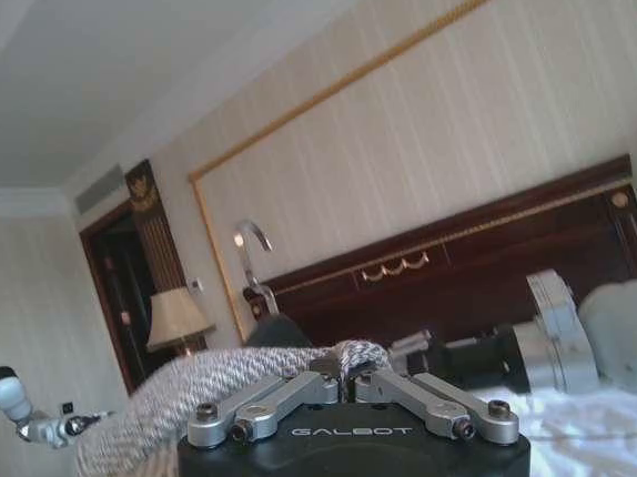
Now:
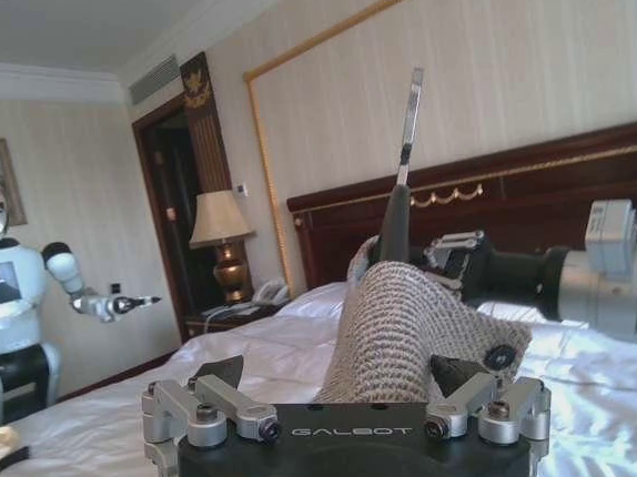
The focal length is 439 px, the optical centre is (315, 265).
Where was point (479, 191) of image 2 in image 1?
[426, 259]
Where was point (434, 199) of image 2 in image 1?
[385, 271]
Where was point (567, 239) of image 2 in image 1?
[514, 293]
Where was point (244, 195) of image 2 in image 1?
[199, 290]
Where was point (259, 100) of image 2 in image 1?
[205, 198]
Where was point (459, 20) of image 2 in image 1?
[380, 111]
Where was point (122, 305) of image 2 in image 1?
[75, 426]
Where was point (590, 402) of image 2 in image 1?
[567, 456]
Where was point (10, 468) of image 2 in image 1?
out of view
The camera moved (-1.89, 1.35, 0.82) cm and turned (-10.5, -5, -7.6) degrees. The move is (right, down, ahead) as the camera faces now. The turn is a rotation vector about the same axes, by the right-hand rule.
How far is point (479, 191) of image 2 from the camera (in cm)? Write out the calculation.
Match in image 1: (426, 259)
Lens distortion: small
With the camera's turn undone = (426, 259) rotated by (10.5, 5, 7.6) degrees = (475, 195)
Shift in x = 475 - 479 = -4 px, too small to triangulate
Depth ≈ 186.6 cm
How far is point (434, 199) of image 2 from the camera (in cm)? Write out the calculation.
Match in image 1: (385, 271)
Lens distortion: small
With the camera's turn undone = (385, 271) rotated by (10.5, 5, 7.6) degrees = (430, 202)
Shift in x = 430 - 434 = -4 px, too small to triangulate
Depth ≈ 201.0 cm
